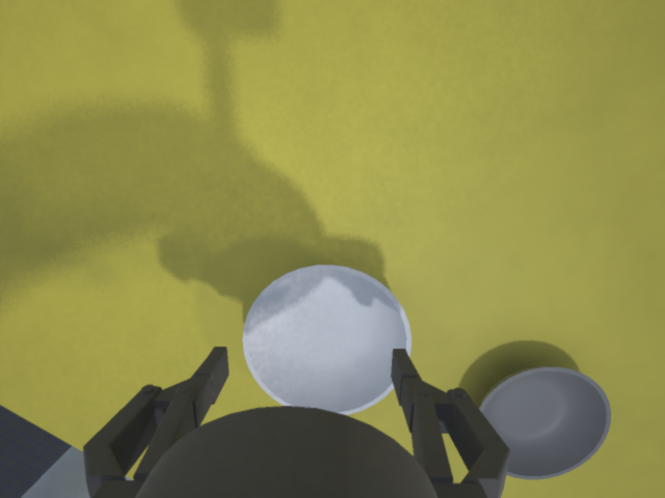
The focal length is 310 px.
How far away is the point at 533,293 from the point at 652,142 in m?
0.112

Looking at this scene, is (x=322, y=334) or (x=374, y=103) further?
(x=322, y=334)

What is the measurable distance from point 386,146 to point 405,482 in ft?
0.548

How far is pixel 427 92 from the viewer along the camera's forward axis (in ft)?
0.592

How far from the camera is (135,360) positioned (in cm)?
22.5

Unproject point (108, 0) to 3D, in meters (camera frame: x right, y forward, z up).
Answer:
(-0.126, 0.172, 0.140)

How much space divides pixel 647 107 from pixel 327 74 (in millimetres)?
189

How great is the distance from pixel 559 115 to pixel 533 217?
61 mm

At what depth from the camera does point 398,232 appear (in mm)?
200

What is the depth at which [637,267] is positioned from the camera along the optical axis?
0.203 meters

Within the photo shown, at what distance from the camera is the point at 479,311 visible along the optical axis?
212mm

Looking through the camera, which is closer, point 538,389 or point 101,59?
point 101,59

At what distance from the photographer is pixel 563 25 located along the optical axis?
0.562ft

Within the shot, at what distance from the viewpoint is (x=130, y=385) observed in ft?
0.755

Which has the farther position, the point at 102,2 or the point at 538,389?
the point at 538,389

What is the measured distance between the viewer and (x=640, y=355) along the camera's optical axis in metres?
0.217

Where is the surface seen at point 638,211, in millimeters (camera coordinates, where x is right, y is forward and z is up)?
(194, 194, 24)
